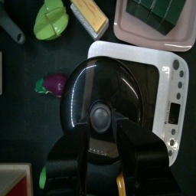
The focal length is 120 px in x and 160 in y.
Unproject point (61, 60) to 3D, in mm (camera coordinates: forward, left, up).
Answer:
(254, 78, 60)

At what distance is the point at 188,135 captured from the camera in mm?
229

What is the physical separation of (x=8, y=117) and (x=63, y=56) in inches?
6.57

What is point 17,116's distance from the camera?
26.9 cm

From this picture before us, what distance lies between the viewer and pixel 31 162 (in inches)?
10.53

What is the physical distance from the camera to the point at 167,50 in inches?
8.81

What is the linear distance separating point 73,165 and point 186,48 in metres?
0.252

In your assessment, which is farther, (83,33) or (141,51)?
(83,33)

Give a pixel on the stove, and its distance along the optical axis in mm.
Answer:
[157, 87], 207 mm

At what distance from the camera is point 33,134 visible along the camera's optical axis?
265 millimetres

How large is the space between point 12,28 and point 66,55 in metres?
0.104

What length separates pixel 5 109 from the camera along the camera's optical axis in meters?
0.271

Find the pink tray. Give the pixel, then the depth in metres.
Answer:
(135, 30), 0.234 metres

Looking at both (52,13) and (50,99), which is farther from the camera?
(50,99)

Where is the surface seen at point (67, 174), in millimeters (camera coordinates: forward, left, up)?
(69, 18, -33)

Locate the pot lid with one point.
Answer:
(91,87)

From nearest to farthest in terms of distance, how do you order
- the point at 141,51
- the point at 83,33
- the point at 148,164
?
the point at 148,164, the point at 141,51, the point at 83,33

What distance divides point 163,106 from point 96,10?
0.173 meters

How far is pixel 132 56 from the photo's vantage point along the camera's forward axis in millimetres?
207

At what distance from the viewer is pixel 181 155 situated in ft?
0.760

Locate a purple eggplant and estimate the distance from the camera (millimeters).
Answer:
(52, 84), 222 millimeters
